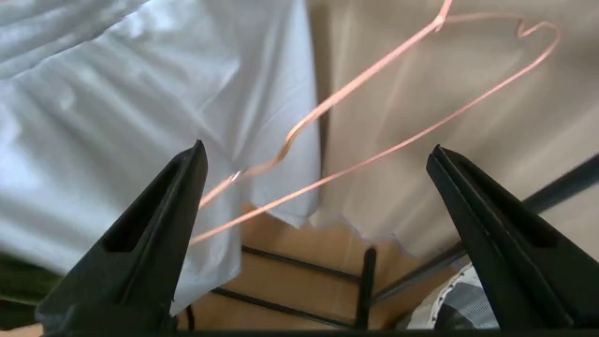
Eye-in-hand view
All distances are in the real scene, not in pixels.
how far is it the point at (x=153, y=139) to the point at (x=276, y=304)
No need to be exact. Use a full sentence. From the point at (x=153, y=139) to the point at (x=276, y=304) it is 799 millimeters.
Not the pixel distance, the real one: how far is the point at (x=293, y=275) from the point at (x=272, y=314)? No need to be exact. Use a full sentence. As the crow flies, the point at (x=293, y=275) to the point at (x=272, y=314) is 139 millimeters.
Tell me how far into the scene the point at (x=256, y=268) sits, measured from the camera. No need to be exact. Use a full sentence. The point at (x=256, y=268) sits 1057 millimeters from the camera.
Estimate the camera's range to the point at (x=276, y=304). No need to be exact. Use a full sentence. Relative to the camera, the point at (x=276, y=304) sits at a depth of 1008 millimeters.
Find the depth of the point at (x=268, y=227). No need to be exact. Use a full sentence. The depth at the point at (x=268, y=227) is 1120 millimeters.
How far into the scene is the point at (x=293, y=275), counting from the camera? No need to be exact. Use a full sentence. The range from the camera to the point at (x=293, y=275) is 1051 millimeters.
